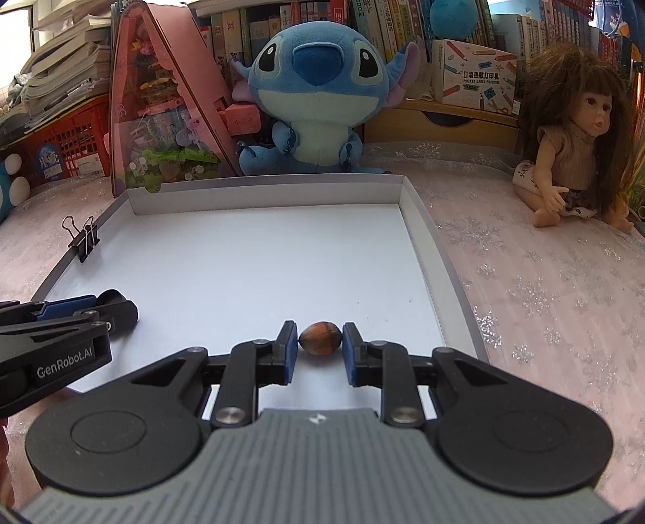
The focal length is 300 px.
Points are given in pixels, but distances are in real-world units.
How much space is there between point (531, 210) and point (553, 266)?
0.106 meters

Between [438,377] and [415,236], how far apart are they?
175 mm

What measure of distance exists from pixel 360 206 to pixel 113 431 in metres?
0.270

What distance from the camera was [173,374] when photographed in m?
0.074

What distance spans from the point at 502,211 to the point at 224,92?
35.6 cm

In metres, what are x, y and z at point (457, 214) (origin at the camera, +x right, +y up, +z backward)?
(0.141, 0.043, -0.280)

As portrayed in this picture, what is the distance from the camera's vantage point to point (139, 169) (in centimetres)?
31.0

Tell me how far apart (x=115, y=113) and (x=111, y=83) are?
0.125 ft

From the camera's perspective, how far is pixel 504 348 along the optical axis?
0.531ft

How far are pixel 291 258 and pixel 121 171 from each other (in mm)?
261

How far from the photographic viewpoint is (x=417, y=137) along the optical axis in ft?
1.200

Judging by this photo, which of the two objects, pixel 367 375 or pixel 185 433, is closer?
pixel 185 433

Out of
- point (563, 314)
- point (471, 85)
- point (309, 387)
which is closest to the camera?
point (309, 387)

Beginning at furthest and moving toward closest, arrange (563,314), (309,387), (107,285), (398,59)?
(398,59) → (107,285) → (563,314) → (309,387)

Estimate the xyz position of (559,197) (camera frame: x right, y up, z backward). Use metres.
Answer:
(0.253, 0.062, -0.236)

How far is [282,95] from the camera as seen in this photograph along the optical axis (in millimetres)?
259

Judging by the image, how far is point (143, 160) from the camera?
303 mm

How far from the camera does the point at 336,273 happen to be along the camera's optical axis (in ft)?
0.715

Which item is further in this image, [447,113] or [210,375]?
[447,113]

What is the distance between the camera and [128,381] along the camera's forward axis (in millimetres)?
62

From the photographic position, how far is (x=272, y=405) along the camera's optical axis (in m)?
0.143

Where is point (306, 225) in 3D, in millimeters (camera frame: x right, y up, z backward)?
(-11, 28, -265)

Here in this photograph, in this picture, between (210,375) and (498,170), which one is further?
(498,170)
